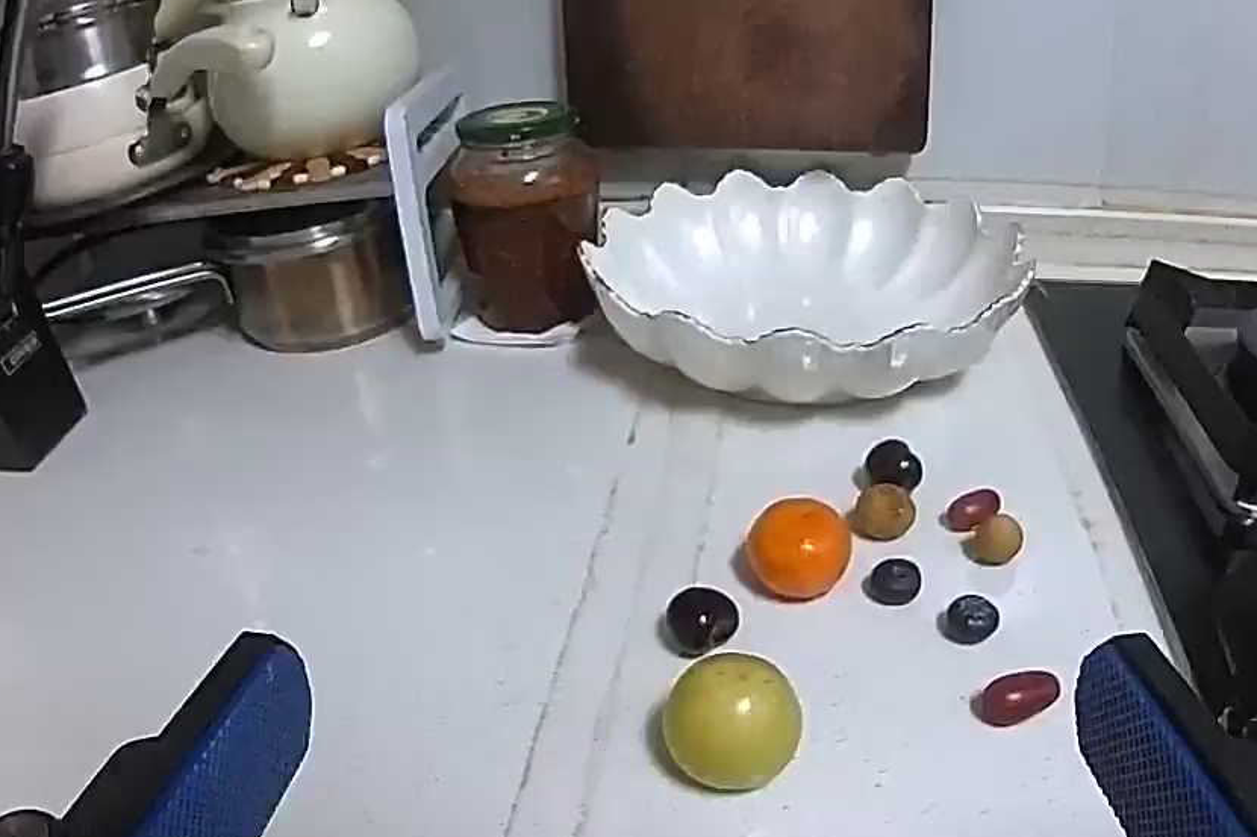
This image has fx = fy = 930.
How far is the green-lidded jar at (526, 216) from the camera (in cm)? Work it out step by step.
Actual size ≈ 9.3 cm
Edges: (460, 230), (597, 201)
Size in pixels = sqrt((597 - 460)^2 + (230 - 201)^2) = 140 px
Distance = focal length * actual size / size in pixels = 930 * 9.3 / 140 = 61.8 cm
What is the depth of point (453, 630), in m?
0.386
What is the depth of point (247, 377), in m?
0.602
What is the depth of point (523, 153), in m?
0.579
